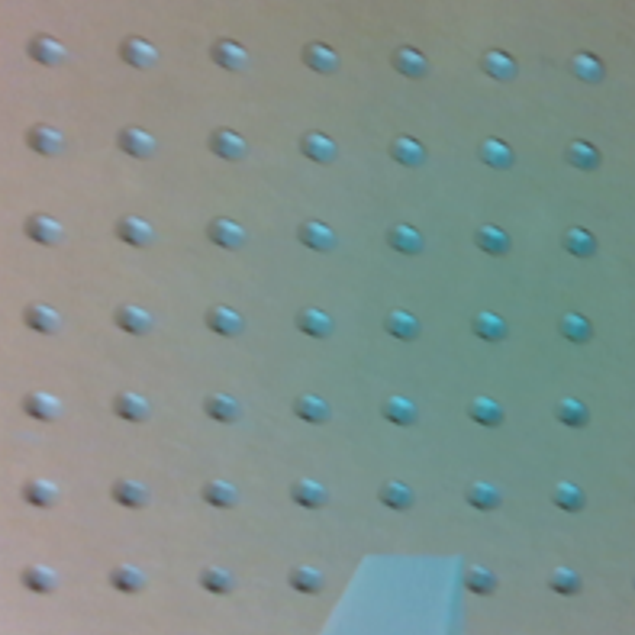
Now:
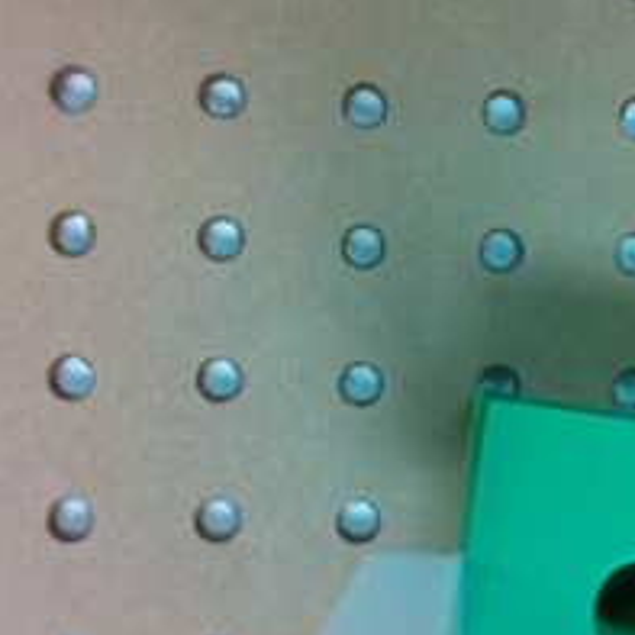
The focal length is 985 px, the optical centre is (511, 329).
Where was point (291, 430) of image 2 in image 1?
out of view
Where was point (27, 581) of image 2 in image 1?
[547, 616]
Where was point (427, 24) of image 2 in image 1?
out of view
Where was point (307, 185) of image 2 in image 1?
out of view
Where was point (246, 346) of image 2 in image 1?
out of view
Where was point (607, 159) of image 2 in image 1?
out of view
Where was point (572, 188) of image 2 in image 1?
out of view
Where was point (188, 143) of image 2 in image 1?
out of view
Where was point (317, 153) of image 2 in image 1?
out of view
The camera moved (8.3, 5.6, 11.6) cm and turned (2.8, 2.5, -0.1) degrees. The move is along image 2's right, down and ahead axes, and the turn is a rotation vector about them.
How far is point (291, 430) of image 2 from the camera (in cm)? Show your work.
In image 1: out of view, so can't triangulate
Estimated depth ≈ 18.0 cm
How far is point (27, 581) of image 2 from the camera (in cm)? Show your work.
In image 1: (547, 616)
Lens distortion: small
Corrected for the turn = (547, 616) rotated by (-2.8, -2.5, 0.1) degrees = (504, 669)
Shift in x = 504 − 27 = 477 px
Pixels from centre = 504 − 511 = -7 px
Depth = (focal length × move right − pixels from centre × move ahead) / shift = (985 × 8.3 − (-7) × 11.6) / 477 = (8175.5 − (-81.2)) / 477 = 8256.7 / 477 = 17.3 cm
